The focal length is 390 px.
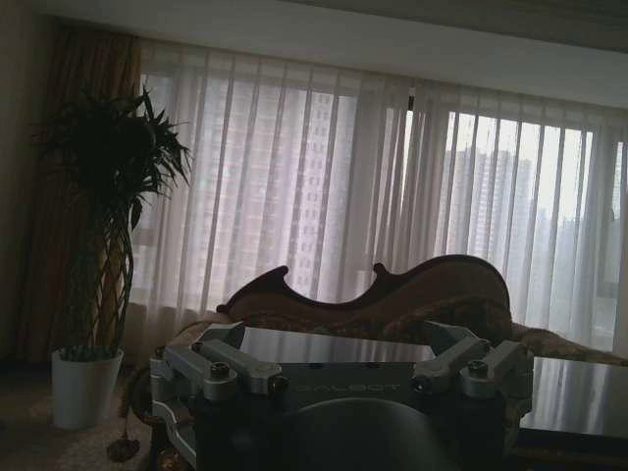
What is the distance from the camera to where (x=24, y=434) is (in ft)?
5.941

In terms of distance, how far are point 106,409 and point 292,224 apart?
5.167 feet

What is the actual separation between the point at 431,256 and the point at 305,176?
1095mm

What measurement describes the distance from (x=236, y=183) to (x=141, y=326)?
122.5cm

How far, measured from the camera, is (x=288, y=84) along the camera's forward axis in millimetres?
2793

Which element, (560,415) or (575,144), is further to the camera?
(575,144)

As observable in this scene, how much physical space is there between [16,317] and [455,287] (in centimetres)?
279.2

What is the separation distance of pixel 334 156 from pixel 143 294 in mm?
1690

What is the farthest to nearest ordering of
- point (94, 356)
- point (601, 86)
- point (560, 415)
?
point (601, 86), point (94, 356), point (560, 415)

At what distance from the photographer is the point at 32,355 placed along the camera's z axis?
8.143ft

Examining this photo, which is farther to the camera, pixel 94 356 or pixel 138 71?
pixel 138 71

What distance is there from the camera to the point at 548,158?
2.951 meters

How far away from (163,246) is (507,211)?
256.5cm

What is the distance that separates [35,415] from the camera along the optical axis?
1976mm

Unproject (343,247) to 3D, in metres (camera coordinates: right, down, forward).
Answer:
(0.206, 0.057, 2.810)

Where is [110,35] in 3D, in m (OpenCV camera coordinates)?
(-1.372, -1.366, 2.569)

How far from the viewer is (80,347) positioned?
6.594ft

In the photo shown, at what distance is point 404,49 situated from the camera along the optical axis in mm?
2284

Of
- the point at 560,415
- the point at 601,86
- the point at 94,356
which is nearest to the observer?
the point at 560,415

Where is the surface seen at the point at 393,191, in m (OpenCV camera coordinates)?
(0.579, -0.355, 2.855)

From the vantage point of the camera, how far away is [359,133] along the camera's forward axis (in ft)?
9.297

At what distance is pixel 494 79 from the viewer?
101.42 inches

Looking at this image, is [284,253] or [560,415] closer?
[560,415]
